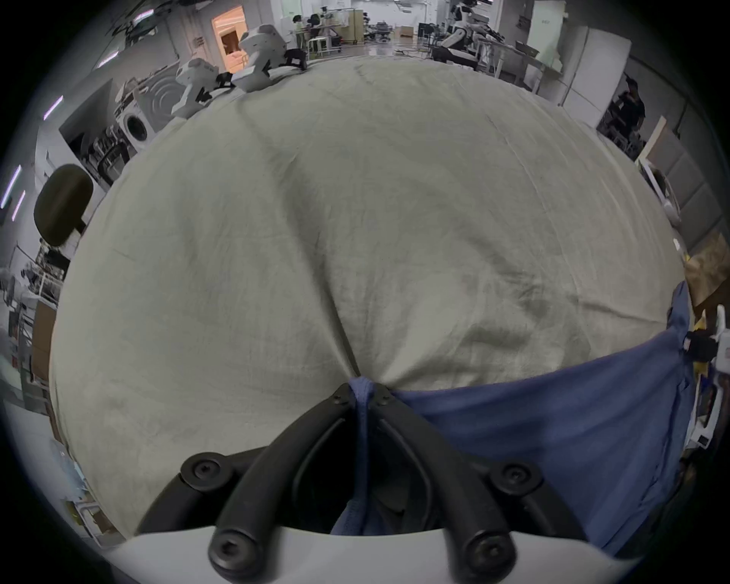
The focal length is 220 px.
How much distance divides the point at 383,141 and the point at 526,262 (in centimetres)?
14.8

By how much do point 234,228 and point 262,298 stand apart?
62mm

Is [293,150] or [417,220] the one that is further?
[293,150]

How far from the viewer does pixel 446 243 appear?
0.115 metres

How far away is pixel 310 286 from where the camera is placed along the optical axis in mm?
108

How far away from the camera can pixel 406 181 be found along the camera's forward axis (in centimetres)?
13.5

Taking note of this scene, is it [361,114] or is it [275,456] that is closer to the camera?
[275,456]

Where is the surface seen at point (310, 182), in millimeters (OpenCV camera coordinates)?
(-39, -79, 138)

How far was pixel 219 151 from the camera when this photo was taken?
0.580ft

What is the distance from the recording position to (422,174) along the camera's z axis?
0.138 meters

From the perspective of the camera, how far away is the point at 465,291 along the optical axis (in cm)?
10.5

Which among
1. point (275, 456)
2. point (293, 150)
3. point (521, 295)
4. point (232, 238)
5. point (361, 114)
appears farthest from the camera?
point (361, 114)

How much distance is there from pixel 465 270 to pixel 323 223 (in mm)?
86

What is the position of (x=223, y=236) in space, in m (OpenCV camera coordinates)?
(-0.097, -0.039, 0.125)

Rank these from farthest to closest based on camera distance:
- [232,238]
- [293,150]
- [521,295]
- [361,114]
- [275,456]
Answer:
1. [361,114]
2. [293,150]
3. [232,238]
4. [521,295]
5. [275,456]

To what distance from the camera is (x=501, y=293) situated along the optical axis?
0.103 m

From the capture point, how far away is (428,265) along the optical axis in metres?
0.111

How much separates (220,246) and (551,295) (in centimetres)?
21.6

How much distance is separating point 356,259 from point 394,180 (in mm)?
69

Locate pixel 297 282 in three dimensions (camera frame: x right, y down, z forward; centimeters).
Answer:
(-3.5, -0.6, 10.9)

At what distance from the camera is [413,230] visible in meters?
0.119

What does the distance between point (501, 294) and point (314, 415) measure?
0.357 ft

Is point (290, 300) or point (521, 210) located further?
point (521, 210)
